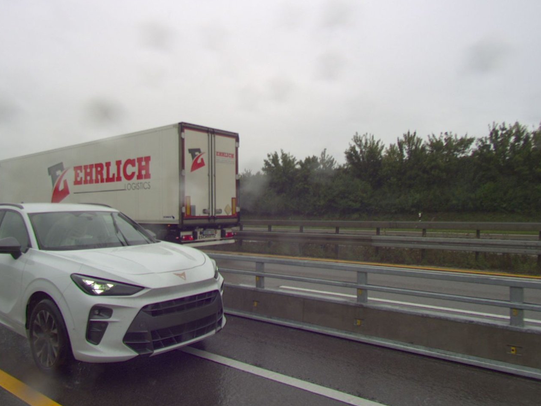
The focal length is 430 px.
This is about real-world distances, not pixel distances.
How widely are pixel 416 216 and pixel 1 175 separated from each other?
3104 cm

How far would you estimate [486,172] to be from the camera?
119 ft

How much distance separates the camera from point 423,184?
3815 centimetres

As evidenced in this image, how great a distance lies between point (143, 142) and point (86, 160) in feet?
11.3

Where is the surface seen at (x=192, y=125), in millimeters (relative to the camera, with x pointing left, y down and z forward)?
(2180, -2078, 11667)

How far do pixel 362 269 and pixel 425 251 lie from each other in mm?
2940

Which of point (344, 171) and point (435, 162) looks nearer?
point (435, 162)

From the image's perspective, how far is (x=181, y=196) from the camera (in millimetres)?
12019

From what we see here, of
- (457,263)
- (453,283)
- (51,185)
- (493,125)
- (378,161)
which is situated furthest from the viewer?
(378,161)

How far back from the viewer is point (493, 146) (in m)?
36.1

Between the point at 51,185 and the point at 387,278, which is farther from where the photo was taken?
the point at 51,185

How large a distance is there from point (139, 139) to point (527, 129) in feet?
103

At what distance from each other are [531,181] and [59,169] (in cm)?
3315

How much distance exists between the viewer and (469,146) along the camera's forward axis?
37.0 metres

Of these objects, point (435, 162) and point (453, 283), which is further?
point (435, 162)

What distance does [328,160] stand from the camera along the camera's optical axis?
146ft

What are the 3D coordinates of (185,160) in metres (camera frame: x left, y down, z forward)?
(2.41, -1.15, 11.90)

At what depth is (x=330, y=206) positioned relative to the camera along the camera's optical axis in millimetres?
42563

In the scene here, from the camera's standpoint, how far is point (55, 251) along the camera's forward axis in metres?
4.36

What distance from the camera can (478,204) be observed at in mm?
34492

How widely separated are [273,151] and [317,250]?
352 centimetres

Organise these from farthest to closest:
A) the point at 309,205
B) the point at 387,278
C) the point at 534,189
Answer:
the point at 309,205, the point at 534,189, the point at 387,278

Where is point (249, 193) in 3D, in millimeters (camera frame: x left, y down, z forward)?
(642, -257, 12402)
